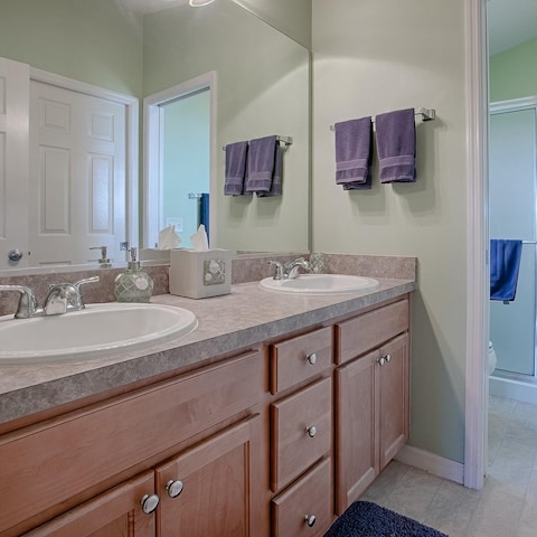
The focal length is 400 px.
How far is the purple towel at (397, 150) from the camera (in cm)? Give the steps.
Opposite edges: (394, 110), (397, 182)
Real size ≈ 31.4 cm
Apparent size = √((397 - 394)² + (182 - 110)²) = 72 px
Depth = focal length × real size / apparent size = 400 × 31.4 / 72 = 174.4 cm
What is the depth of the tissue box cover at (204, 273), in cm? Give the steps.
Opposite edges: (168, 273), (231, 273)
Real size ≈ 21.5 cm
Apparent size = 231 - 168 = 63 px
Depth = focal length × real size / apparent size = 400 × 21.5 / 63 = 136.5 cm
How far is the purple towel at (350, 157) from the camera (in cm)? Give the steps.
Opposite edges: (352, 119), (355, 189)
Real size ≈ 32.9 cm
Apparent size = √((355 - 352)² + (189 - 119)²) = 70 px
Depth = focal length × real size / apparent size = 400 × 32.9 / 70 = 188.0 cm
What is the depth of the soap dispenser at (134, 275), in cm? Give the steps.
Opposite edges: (133, 247), (133, 303)
Real size ≈ 17.0 cm
Apparent size = 303 - 247 = 56 px
Depth = focal length × real size / apparent size = 400 × 17.0 / 56 = 121.4 cm
